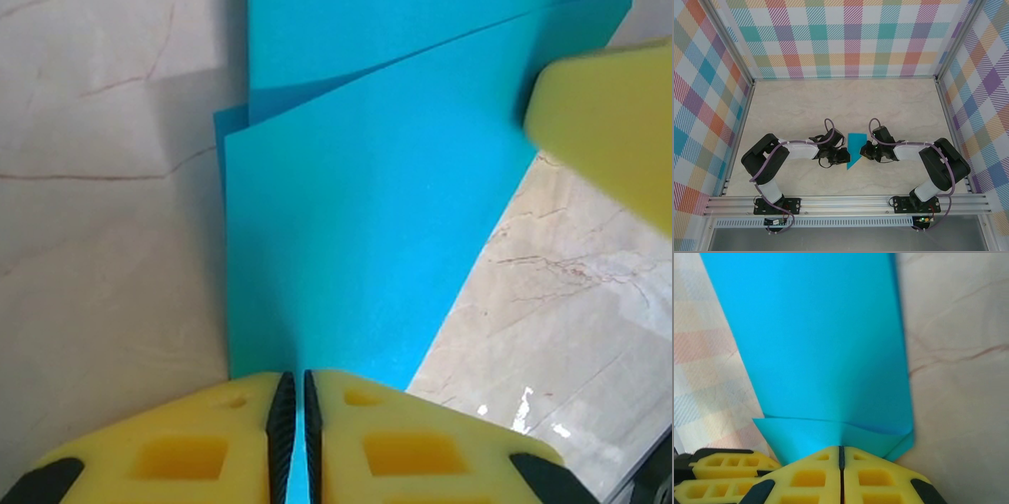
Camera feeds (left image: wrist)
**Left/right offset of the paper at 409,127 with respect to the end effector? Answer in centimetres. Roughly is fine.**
2 centimetres to the right.

